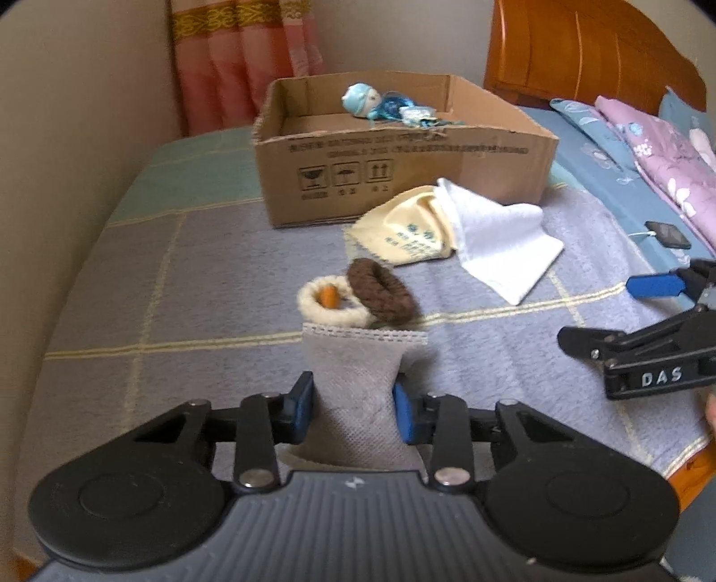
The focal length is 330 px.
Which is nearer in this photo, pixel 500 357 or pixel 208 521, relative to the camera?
pixel 208 521

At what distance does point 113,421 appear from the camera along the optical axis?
149 millimetres

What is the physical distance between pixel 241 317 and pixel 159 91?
1.781ft

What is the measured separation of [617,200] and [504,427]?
756 mm

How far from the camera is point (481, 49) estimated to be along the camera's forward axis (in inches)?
34.95

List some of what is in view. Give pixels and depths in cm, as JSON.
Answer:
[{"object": "grey fabric pouch", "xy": [358, 385], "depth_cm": 13.6}]

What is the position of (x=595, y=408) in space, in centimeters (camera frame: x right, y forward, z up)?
(14.6, 15.4, -6.5)

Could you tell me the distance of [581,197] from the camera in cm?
29.6

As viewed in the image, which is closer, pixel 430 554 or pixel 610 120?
pixel 430 554

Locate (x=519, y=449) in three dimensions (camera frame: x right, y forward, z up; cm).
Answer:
(3.9, 6.7, -3.5)

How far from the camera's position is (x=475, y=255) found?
21.9 centimetres

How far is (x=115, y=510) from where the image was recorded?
0.132ft

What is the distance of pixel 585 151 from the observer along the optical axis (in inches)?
27.57

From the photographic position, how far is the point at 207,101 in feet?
1.84

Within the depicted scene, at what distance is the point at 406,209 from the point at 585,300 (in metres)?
0.15

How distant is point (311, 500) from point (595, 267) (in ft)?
0.94

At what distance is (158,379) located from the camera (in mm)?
169

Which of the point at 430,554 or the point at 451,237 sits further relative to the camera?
the point at 451,237
